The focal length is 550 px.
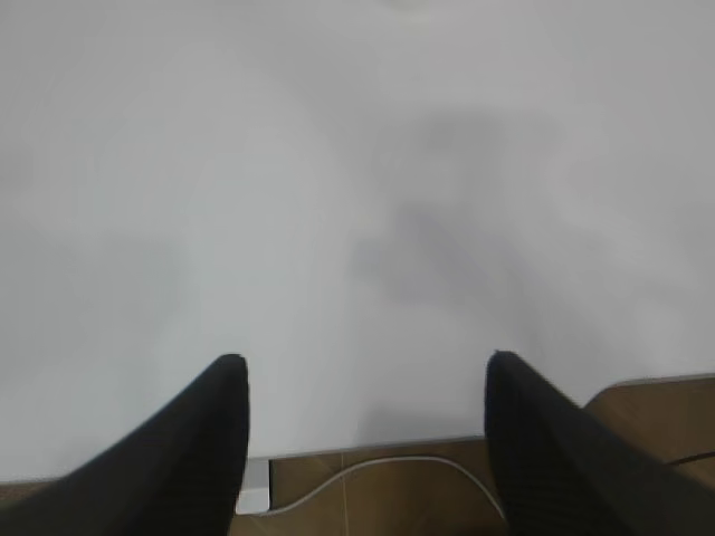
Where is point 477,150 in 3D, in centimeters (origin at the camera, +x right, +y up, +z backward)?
(8.6, 7.6, -40.8)

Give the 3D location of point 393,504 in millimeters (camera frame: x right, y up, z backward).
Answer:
(21, -160, -350)

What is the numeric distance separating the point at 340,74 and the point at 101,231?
0.670 ft

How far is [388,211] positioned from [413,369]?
11.1cm

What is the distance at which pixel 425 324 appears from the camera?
371 mm

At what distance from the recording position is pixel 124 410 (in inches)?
13.64

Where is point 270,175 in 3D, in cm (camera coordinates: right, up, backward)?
(-6.4, 5.5, -39.0)

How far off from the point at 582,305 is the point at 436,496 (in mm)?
162

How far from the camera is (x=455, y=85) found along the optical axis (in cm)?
42.0

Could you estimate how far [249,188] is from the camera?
1.267 feet

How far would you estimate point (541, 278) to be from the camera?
0.385m

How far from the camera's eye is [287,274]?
37.4cm

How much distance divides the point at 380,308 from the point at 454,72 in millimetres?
193

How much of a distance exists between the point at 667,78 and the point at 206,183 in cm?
36.4

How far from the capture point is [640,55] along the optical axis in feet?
1.441

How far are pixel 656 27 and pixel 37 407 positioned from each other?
0.532 metres

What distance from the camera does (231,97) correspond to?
0.402m

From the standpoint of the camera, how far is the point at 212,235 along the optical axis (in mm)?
377
